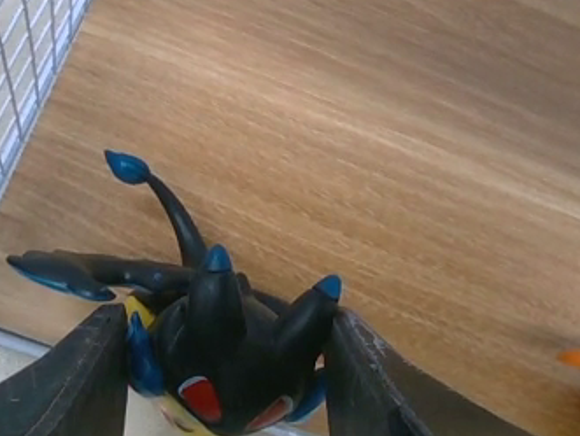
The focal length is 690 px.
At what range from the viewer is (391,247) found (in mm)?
219

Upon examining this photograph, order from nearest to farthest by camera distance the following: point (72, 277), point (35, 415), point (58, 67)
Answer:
point (35, 415) < point (72, 277) < point (58, 67)

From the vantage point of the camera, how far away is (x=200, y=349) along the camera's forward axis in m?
0.13

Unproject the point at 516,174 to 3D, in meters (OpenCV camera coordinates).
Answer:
(0.075, -0.015, 0.238)

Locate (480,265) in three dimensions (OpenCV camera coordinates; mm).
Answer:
(60, 15, 225)

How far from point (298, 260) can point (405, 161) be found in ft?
0.17

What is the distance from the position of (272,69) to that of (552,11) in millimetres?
112

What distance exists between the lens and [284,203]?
214 millimetres

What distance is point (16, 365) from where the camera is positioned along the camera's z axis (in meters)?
0.19

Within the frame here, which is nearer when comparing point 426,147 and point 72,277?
point 72,277

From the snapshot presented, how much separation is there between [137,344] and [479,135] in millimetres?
150

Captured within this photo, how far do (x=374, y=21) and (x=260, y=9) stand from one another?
1.58 inches

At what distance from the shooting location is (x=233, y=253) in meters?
0.20

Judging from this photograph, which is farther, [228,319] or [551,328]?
[551,328]

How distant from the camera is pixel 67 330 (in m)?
0.19

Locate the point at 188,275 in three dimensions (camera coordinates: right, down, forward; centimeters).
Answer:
(-2.3, 1.3, 15.1)

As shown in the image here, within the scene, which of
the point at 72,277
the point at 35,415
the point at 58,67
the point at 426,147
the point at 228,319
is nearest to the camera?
the point at 35,415

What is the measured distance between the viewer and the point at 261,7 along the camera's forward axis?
234mm

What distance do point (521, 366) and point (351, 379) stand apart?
0.402ft

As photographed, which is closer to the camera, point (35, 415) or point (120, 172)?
point (35, 415)

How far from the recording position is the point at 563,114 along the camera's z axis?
25.1 cm

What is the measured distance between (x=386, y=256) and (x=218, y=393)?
10.1 centimetres

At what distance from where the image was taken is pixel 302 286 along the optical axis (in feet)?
0.68
